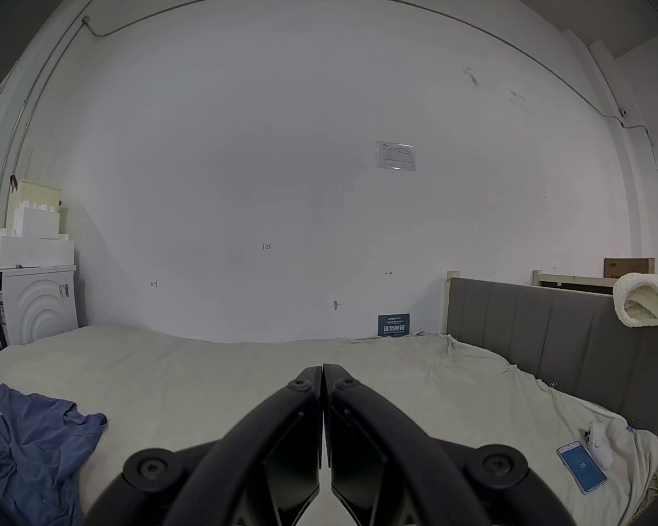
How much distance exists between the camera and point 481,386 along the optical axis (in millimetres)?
577

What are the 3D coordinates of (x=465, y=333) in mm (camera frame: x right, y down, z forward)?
(612, 317, 950)

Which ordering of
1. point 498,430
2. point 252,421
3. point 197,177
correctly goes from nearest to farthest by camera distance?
point 252,421
point 498,430
point 197,177

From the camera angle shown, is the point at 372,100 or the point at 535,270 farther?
the point at 535,270

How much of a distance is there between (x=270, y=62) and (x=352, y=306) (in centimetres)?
152.6

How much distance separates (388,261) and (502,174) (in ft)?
3.406

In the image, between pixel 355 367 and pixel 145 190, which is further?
pixel 145 190

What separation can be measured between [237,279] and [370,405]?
1160 mm

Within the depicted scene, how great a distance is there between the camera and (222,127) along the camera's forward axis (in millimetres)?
1113

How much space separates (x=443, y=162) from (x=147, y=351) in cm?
178.3

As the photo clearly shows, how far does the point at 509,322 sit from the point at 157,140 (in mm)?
1921

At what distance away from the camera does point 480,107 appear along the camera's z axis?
126.6cm

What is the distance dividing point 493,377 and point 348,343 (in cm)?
64.2

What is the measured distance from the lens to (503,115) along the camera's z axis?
4.216 ft

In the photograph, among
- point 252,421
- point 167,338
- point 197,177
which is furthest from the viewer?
point 197,177

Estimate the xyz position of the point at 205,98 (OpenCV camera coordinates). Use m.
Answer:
(-0.728, -0.972, 1.094)

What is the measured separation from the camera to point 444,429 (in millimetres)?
433

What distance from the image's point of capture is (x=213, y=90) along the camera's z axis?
3.602 feet

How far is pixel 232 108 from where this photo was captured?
1.115 metres

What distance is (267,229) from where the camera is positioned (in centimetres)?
115.0

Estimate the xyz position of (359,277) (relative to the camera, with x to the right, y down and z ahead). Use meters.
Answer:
(0.153, 0.074, 1.200)

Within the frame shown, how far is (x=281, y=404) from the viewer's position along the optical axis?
2.84 inches

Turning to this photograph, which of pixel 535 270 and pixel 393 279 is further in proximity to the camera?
pixel 535 270
